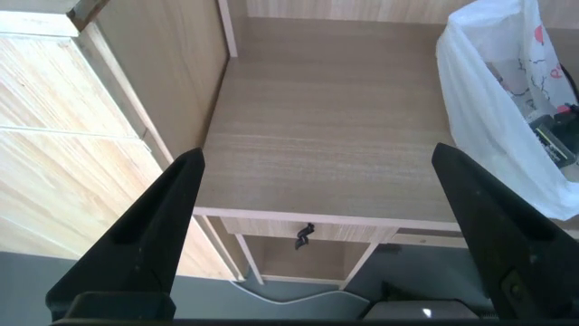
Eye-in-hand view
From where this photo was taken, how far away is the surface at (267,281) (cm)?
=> About 106.0 centimeters.
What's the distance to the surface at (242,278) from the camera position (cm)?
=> About 101.5 centimeters.
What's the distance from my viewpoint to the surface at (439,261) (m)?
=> About 1.096 meters.
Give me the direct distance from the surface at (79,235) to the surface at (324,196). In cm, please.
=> About 63.3 centimeters.
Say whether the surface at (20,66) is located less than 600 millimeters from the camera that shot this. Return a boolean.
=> True
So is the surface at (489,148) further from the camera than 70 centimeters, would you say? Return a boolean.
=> False
